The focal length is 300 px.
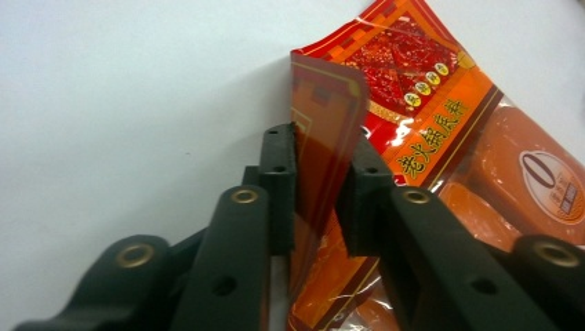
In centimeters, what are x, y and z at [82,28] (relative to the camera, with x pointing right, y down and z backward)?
(-8.0, -5.2, -11.3)

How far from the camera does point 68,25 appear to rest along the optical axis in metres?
0.111

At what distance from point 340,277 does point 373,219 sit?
0.103 feet

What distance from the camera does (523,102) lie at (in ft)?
0.637

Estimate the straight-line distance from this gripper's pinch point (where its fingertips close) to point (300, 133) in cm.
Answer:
0.9

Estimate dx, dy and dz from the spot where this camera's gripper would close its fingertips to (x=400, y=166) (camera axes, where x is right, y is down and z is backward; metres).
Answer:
(0.037, 0.005, -0.007)

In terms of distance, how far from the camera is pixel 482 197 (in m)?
0.122

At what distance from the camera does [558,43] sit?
0.246 meters

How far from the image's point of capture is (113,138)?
0.100 metres

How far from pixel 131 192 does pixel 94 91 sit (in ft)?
0.132

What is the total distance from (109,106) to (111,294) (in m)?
0.077

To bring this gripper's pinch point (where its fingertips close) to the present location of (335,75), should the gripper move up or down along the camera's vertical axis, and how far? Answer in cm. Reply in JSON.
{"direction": "up", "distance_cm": 2.1}

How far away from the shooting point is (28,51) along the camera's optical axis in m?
0.102

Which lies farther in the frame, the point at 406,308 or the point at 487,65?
the point at 487,65

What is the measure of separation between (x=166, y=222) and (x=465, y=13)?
9.59 inches

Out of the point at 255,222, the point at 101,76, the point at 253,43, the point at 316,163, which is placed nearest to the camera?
the point at 255,222

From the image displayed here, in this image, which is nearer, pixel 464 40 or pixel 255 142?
pixel 255 142

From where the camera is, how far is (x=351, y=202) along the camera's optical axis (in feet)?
0.271

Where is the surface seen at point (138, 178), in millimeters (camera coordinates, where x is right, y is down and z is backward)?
(-50, 4, -97)

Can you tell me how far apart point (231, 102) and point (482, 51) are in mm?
182

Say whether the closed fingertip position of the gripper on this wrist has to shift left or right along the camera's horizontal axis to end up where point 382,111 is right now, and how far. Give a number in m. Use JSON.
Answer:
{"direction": "right", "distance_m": 0.037}

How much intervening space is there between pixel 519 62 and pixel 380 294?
0.212 m

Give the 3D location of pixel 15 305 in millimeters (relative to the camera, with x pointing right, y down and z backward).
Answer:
(-70, 35, -76)

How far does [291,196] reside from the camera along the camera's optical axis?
79 millimetres

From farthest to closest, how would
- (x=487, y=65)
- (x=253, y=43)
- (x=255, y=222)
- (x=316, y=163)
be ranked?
(x=487, y=65) > (x=253, y=43) > (x=316, y=163) > (x=255, y=222)

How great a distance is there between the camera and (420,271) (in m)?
0.057

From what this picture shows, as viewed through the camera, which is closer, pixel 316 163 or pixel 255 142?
pixel 316 163
